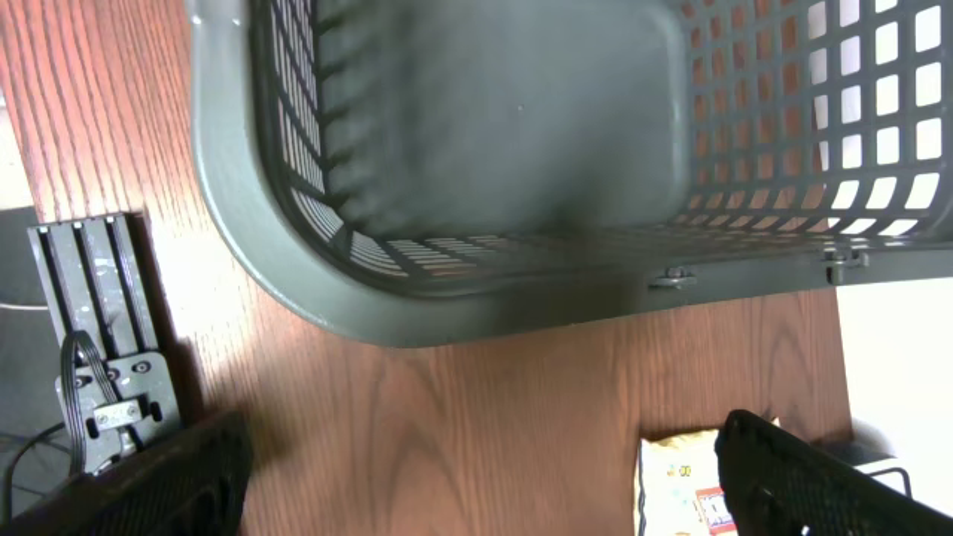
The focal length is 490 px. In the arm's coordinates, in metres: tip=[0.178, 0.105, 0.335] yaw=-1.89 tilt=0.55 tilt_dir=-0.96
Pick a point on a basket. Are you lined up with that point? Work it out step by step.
Basket: at (445, 298)
Where the gripper would land: (397, 357)
Offset right in the image ≈ 0.016 m
Offset up in the image ≈ 0.021 m
Image right, in the arm's axes = (cos(yaw), sin(yaw)) = (cos(-1.89), sin(-1.89)) = (-0.314, -0.949)
Image up, in the arm's axes = (-sin(yaw), cos(yaw)) = (0.949, -0.314)
Move = offset right * image right + offset up * image up = 0.016 * (-0.314, -0.949) + 0.021 * (0.949, -0.314) = (0.015, -0.022) m
New position = tip + move = (0.178, 0.105) + (0.015, -0.022) = (0.193, 0.083) m
Distance to move = sqrt(0.015^2 + (-0.022)^2) = 0.027 m
Lined up (within 0.02 m)? 0.027 >= 0.02, so no
